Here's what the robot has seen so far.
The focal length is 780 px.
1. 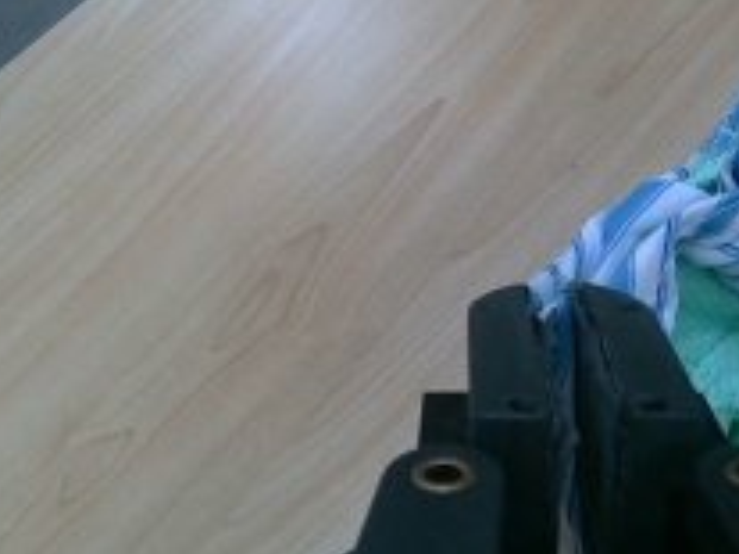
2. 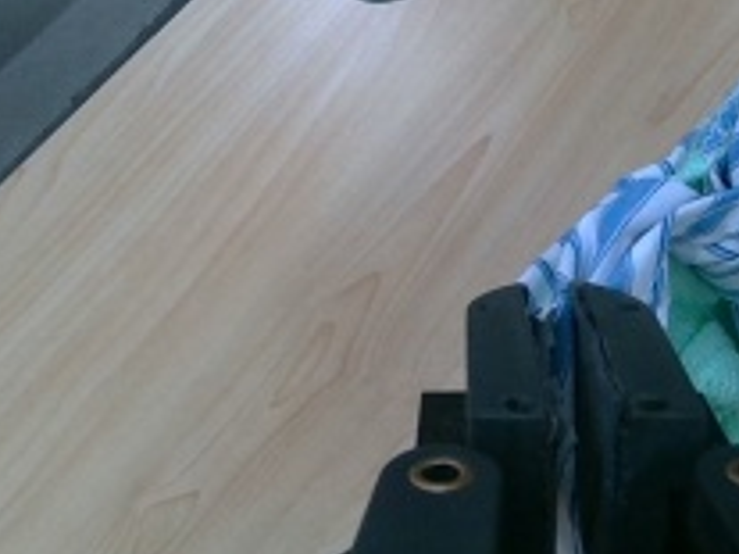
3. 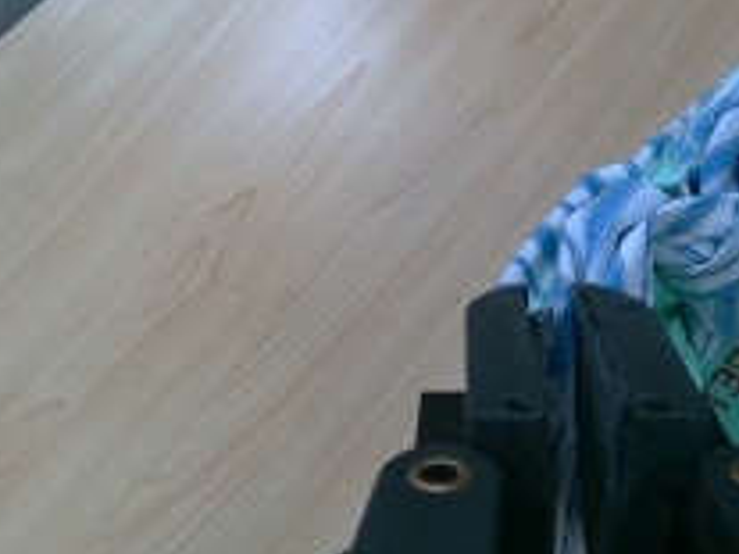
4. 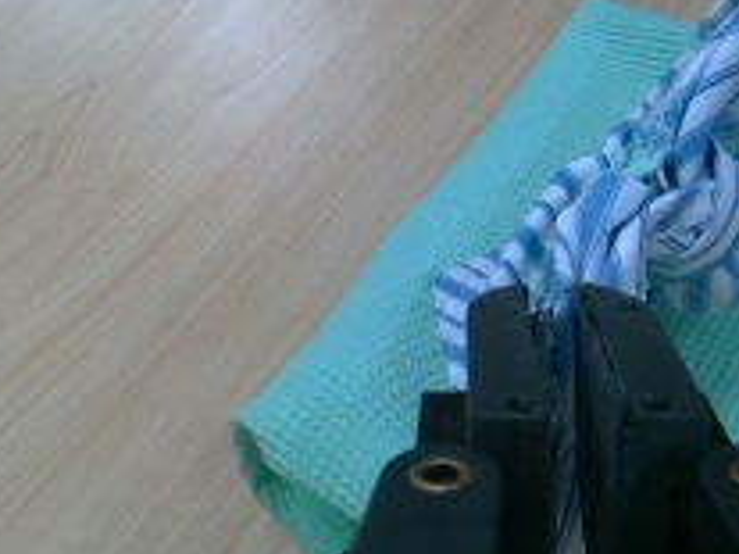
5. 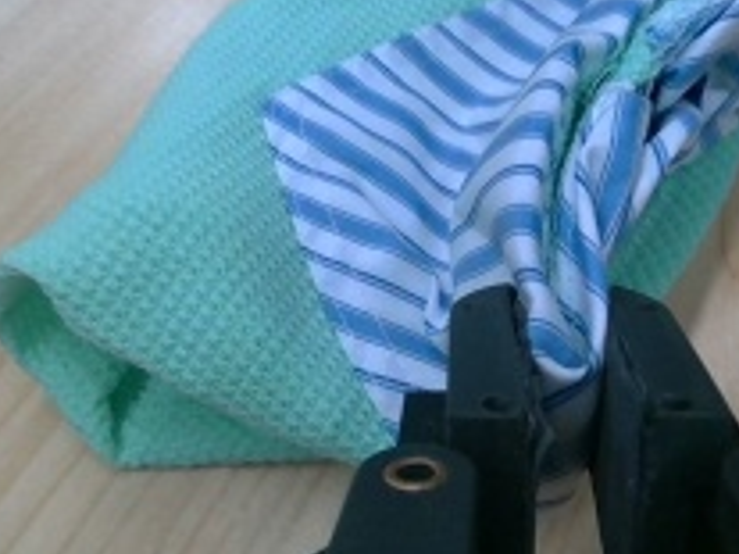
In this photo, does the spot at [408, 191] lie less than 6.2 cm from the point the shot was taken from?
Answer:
No
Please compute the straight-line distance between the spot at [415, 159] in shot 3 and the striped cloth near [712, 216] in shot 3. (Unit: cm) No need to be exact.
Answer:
19 cm or so.
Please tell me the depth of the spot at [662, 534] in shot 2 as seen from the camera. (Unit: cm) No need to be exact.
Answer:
About 7 cm.
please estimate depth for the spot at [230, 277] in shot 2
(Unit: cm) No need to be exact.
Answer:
The depth is 31 cm.
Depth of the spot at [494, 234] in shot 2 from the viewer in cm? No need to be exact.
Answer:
Estimated at 28 cm.
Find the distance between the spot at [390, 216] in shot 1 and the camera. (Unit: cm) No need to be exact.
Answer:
Its depth is about 29 cm.
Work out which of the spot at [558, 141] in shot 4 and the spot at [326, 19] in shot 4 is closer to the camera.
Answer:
It's the spot at [558, 141] in shot 4.
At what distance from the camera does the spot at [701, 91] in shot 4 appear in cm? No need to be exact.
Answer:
Maybe 14 cm.
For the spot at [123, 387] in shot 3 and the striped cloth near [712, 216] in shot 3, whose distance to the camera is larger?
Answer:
That's the spot at [123, 387] in shot 3.
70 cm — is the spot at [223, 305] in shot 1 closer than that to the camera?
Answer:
Yes
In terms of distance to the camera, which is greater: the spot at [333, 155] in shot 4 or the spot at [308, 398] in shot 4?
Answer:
The spot at [333, 155] in shot 4 is deeper.
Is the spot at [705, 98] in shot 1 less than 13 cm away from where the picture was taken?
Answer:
No
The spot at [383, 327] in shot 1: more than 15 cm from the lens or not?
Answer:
Yes
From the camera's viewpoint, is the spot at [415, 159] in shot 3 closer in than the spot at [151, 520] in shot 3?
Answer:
No
